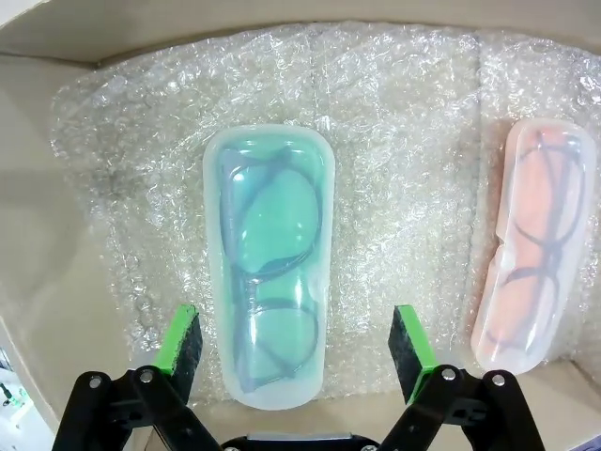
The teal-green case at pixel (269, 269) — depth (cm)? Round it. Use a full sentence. In this image, the depth of the teal-green case at pixel (269, 269) is roughly 17 cm.
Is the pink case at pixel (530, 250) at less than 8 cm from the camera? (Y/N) N
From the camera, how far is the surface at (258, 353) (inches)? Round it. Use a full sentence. The distance from the camera to the surface at (258, 353) is 7 in.
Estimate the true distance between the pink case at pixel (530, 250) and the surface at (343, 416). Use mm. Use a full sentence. A straight line from the pink case at pixel (530, 250) to the surface at (343, 416) would be 162 mm long.
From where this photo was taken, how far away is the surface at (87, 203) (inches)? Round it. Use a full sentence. The z-distance from the camera to the surface at (87, 203) is 6 in.
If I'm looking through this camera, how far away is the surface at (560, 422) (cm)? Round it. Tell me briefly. The surface at (560, 422) sits 16 cm from the camera.
